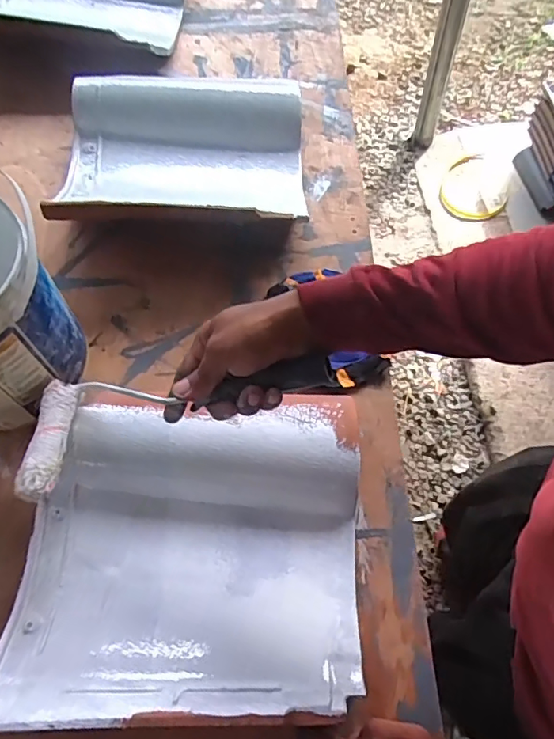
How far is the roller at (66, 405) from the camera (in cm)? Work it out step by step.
Opposite edges: (15, 483), (325, 357)
True size: about 29.2 cm
Size in the image = sqrt((325 - 15)^2 + (483 - 357)^2) = 335 px
Focal length: about 520 px
Depth = focal length * true size / size in the image = 520 * 29.2 / 335 = 45.3 cm
